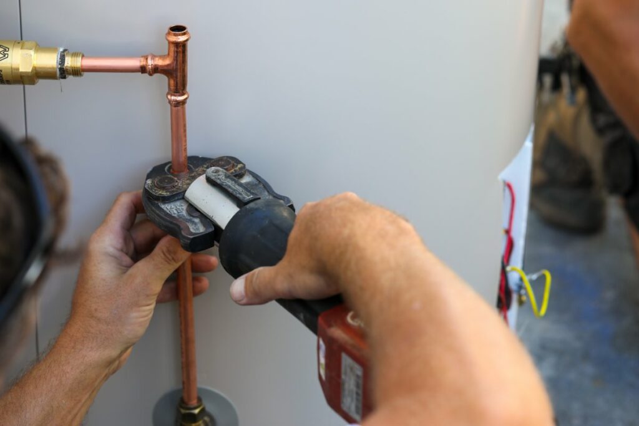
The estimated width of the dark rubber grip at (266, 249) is 2.7 inches.
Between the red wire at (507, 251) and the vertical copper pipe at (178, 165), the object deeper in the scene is the red wire.
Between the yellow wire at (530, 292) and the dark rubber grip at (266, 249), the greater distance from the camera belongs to the yellow wire.
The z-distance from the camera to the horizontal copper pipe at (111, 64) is 38.0 inches.
